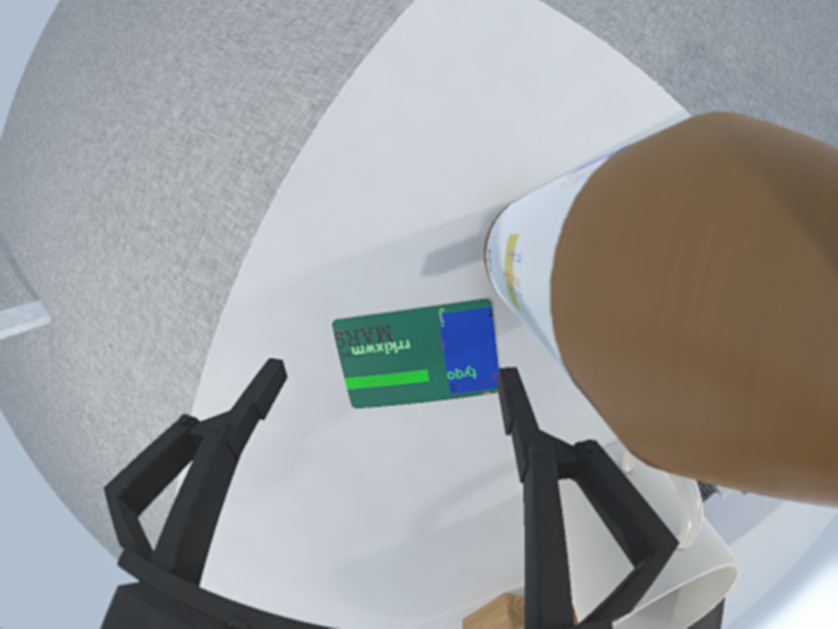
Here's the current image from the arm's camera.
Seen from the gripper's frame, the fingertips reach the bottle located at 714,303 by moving 4.7 centimetres right, 7.2 centimetres up and 8.0 centimetres back.
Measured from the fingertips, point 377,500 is 13.1 centimetres away.
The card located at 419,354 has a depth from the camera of 18.0 centimetres.
